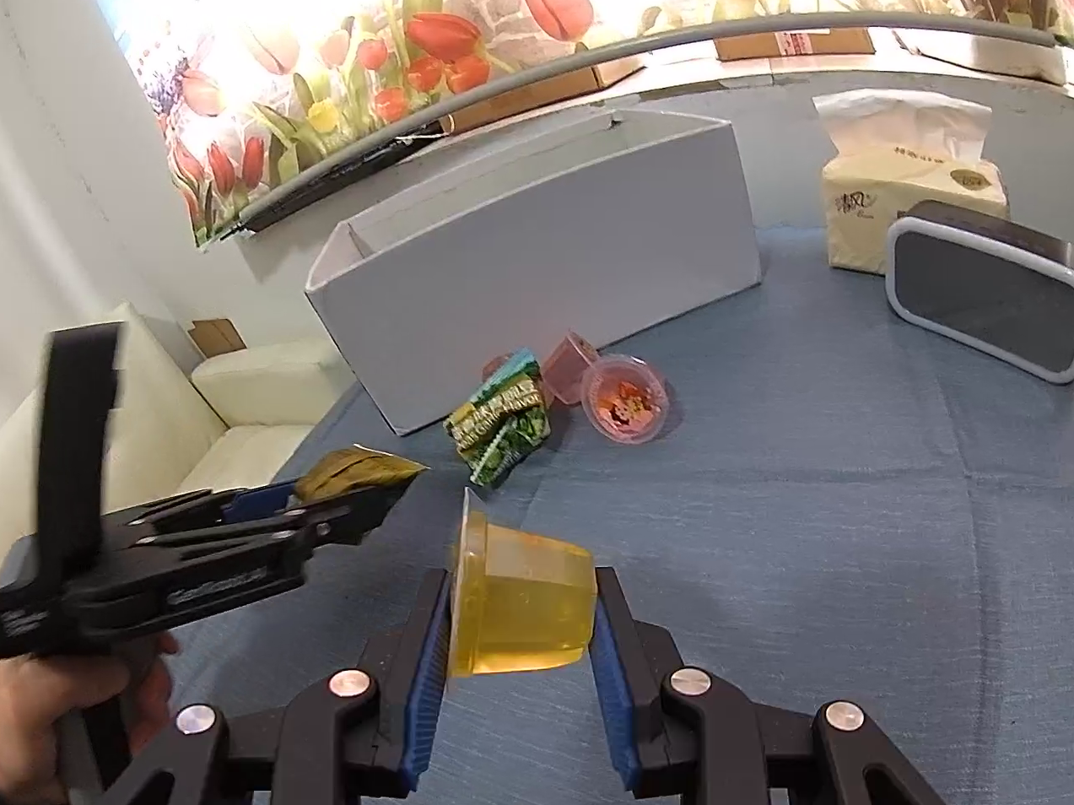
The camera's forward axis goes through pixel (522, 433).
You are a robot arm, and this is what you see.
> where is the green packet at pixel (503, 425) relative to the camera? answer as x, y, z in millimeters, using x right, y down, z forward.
(-5, -13, 275)
